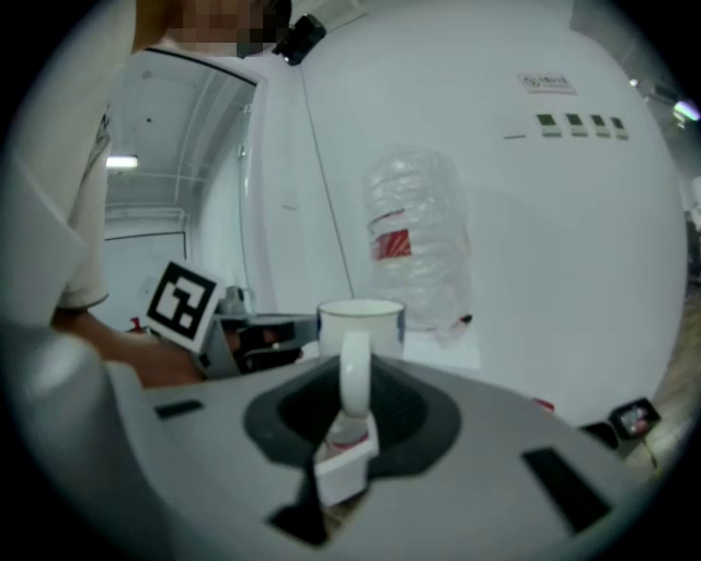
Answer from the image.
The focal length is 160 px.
What is the distance between the camera and the cup near column 362, row 322? About 113 mm.
Along the viewing direction, how far away is the surface at column 379, row 287? About 398 mm.
how far the cup near column 362, row 322 from the surface at column 387, row 330 About 19 mm.
camera to the surface at column 358, row 329 distance pls About 112 mm.
What's the camera depth reading for the surface at column 387, row 330? About 113 mm.
The surface at column 353, row 362 — depth? About 95 mm.
hey which is further back, the surface at column 435, row 354 or the surface at column 298, row 164 The surface at column 298, row 164.
Estimate depth: the surface at column 239, row 335. About 128 mm.
